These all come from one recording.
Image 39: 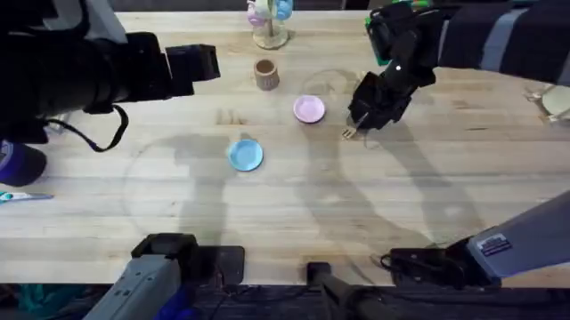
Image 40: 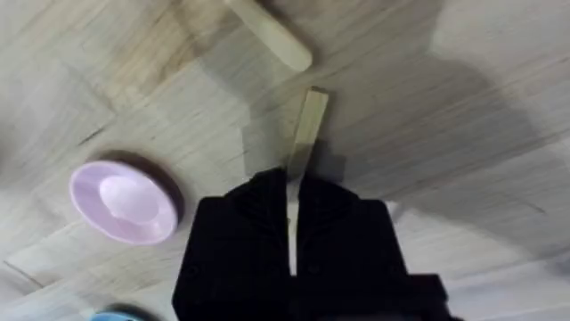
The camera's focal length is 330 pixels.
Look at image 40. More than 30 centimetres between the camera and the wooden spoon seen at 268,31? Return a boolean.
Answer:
False
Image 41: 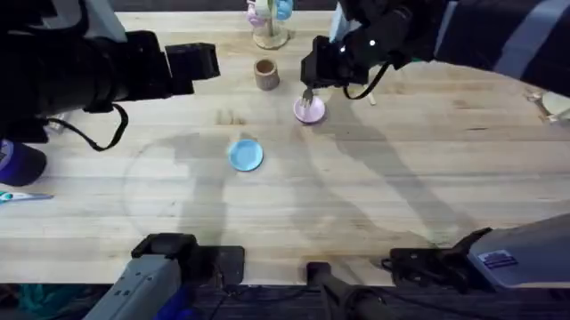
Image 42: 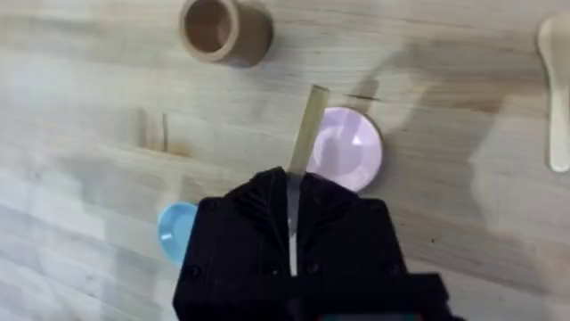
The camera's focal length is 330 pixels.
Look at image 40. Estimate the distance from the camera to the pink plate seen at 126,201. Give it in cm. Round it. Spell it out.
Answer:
Twenty-four centimetres
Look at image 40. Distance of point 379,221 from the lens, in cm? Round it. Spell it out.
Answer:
Fourteen centimetres
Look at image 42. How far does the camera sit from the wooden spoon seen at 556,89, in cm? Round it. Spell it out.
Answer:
Twenty-three centimetres
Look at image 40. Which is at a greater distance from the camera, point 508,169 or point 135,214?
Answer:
Point 135,214
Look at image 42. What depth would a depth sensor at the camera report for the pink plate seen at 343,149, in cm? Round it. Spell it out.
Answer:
Twenty-nine centimetres
